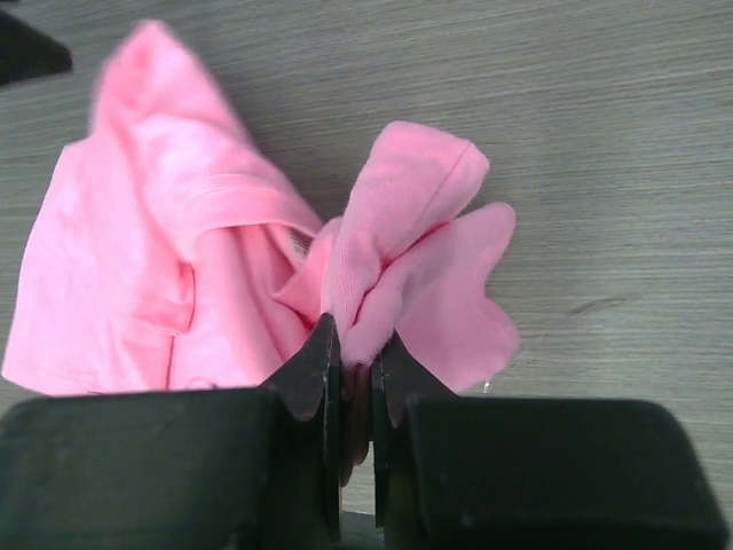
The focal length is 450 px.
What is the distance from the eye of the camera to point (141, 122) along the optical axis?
0.267m

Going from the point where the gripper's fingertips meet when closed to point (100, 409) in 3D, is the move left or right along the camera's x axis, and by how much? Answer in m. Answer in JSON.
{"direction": "left", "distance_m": 0.018}

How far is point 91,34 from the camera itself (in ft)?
1.243

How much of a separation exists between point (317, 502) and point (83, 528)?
0.045 m

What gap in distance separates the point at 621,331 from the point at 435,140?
189 mm

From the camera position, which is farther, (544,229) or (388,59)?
(388,59)

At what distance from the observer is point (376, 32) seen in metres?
0.309

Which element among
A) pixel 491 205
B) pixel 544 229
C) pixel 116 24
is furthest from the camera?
pixel 116 24

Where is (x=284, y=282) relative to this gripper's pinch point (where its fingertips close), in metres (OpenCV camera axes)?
(-0.042, -0.014, 0.090)

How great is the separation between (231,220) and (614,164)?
8.91 inches

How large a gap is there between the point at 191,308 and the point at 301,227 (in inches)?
4.91

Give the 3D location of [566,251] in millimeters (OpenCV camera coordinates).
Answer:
(122, -14, 275)

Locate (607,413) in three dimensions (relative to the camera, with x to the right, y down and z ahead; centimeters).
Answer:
(1.8, 1.0, 3.4)

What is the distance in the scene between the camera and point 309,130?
323mm

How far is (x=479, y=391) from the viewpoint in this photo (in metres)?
0.289

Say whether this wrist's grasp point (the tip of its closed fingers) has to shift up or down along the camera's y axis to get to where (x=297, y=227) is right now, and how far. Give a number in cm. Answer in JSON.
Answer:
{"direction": "up", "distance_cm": 4.3}

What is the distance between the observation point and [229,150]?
24.4cm

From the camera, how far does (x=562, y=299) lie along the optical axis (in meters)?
0.276

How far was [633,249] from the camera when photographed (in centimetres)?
26.5

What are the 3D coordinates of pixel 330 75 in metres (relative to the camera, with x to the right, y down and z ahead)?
(-0.027, -0.142, 0.318)

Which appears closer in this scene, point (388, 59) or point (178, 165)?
point (178, 165)

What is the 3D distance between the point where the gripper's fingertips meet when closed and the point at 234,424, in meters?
0.113

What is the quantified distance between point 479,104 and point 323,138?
10.9 cm

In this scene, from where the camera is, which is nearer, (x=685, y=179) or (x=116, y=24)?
(x=685, y=179)

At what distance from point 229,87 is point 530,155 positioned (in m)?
0.227

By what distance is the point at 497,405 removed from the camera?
0.114ft

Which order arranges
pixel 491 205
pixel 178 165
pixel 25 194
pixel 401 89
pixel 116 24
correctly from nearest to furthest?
pixel 491 205
pixel 178 165
pixel 401 89
pixel 116 24
pixel 25 194
